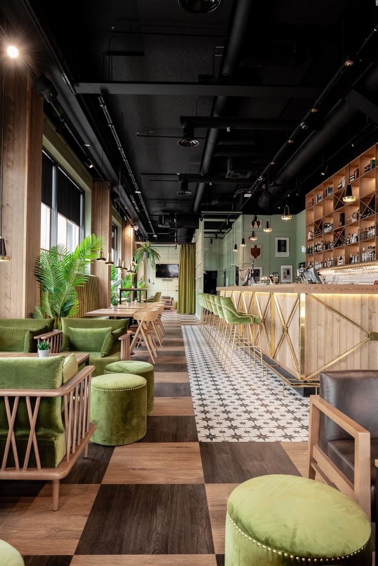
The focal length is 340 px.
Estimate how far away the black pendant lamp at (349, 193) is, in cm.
518.0
